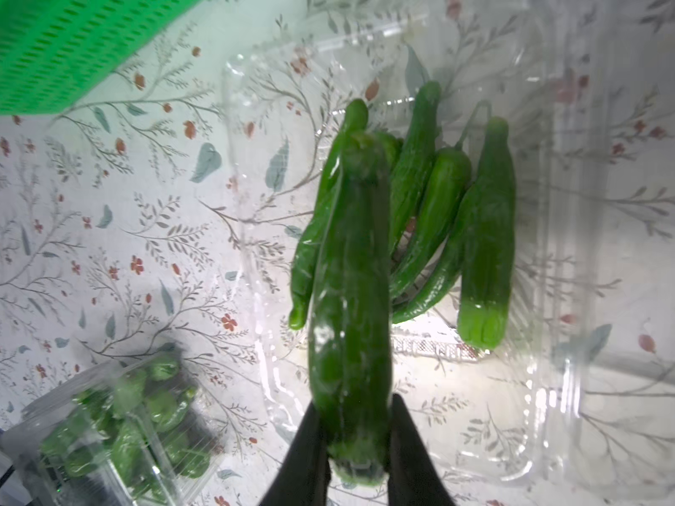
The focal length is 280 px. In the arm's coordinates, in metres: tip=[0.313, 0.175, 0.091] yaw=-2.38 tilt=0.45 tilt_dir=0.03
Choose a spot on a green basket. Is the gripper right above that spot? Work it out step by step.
Green basket: pixel (46, 48)
Spot straight below the gripper: (403, 324)
Error right in the picture: about -0.211 m
Error up in the picture: about 0.146 m
Picture right, in the arm's axes = (cos(yaw), sin(yaw)) = (cos(-2.38), sin(-2.38)) = (-0.724, -0.690)
Picture up, in the arm's axes = (-sin(yaw), cos(yaw)) = (0.690, -0.724)
Move = error right * picture right + error up * picture up = -0.211 * (-0.724, -0.690) + 0.146 * (0.690, -0.724) = (0.254, 0.040) m
Goal = tip + move = (0.313, 0.175) + (0.254, 0.040) = (0.567, 0.215) m
Length of the move = sqrt(0.254^2 + 0.040^2) = 0.257 m
Lined up (within 0.02 m)? 0.257 >= 0.02, so no
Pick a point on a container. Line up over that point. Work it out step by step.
Container: pixel (116, 440)
Spot straight below the gripper: (403, 324)
Error right in the picture: about -0.216 m
Error up in the picture: about -0.111 m
Picture right, in the arm's axes = (cos(yaw), sin(yaw)) = (cos(-2.38), sin(-2.38)) = (-0.724, -0.690)
Picture up, in the arm's axes = (-sin(yaw), cos(yaw)) = (0.690, -0.724)
Move = error right * picture right + error up * picture up = -0.216 * (-0.724, -0.690) + (-0.111) * (0.690, -0.724) = (0.080, 0.229) m
Goal = tip + move = (0.313, 0.175) + (0.080, 0.229) = (0.393, 0.404) m
Length of the move = sqrt(0.080^2 + 0.229^2) = 0.243 m
Lined up before the move (within 0.02 m)? 0.243 >= 0.02, so no
